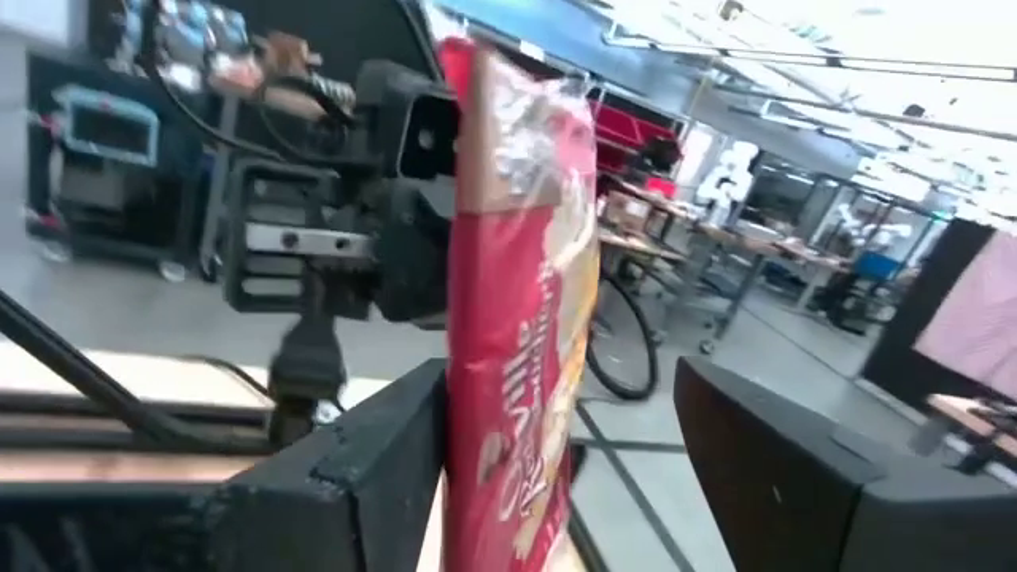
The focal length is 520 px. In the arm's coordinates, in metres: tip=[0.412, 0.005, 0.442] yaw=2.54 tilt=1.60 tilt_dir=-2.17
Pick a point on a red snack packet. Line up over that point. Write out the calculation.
Red snack packet: pixel (525, 255)
Spot straight below the gripper: (549, 401)
Gap right in the picture ≈ -0.015 m
Gap up in the picture ≈ -0.006 m, ignoring height (the point only appears above the landing spot because of the viewpoint)
Picture right, in the arm's axes = (cos(yaw), sin(yaw)) = (cos(2.54), sin(2.54)) = (-0.824, 0.566)
Picture up, in the arm's axes = (-sin(yaw), cos(yaw)) = (-0.566, -0.824)
Move = gap right * picture right + gap up * picture up = -0.015 * (-0.824, 0.566) + (-0.006) * (-0.566, -0.824) = (0.016, -0.004) m
Target = tip + move = (0.412, 0.005) + (0.016, -0.004) = (0.428, 0.001) m
Length of the move = sqrt(0.016^2 + (-0.004)^2) = 0.016 m
Lined up before moving (within 0.02 m)? 0.016 < 0.02, so yes
